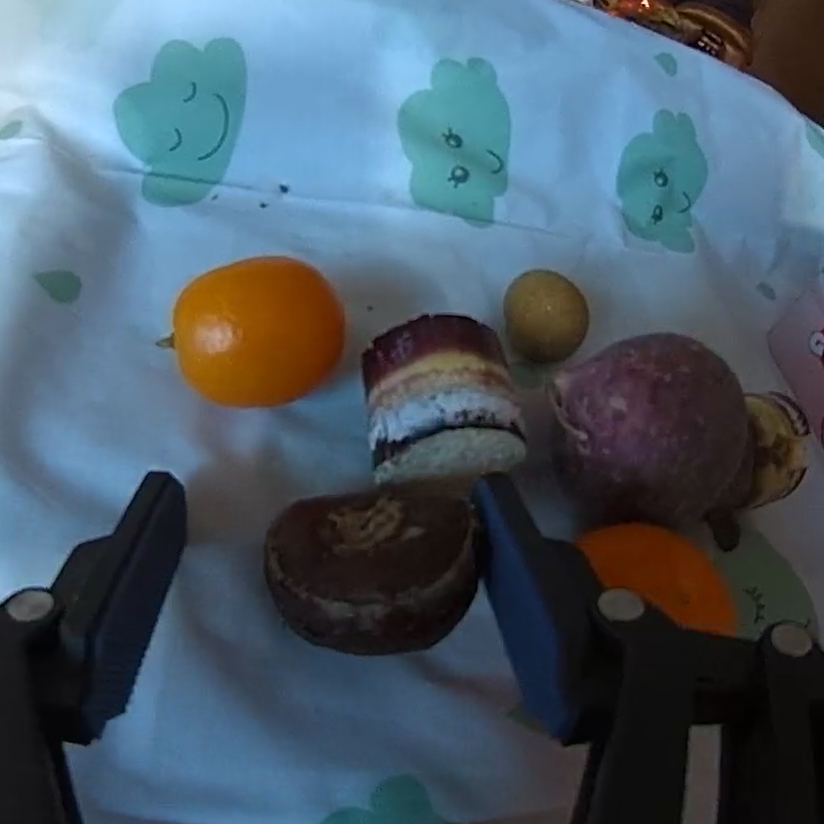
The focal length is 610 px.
I'm about to grab the layered cake slice at (444, 399). How wide is it in centimetres?
approximately 3.2 cm

What is the depth value of the purple round fruit at (655, 429) in centimetres?
approximately 11.1 cm

The small tan fruit at (546, 316) or the brown round pastry at (374, 574): which one is farther away from the camera?
the small tan fruit

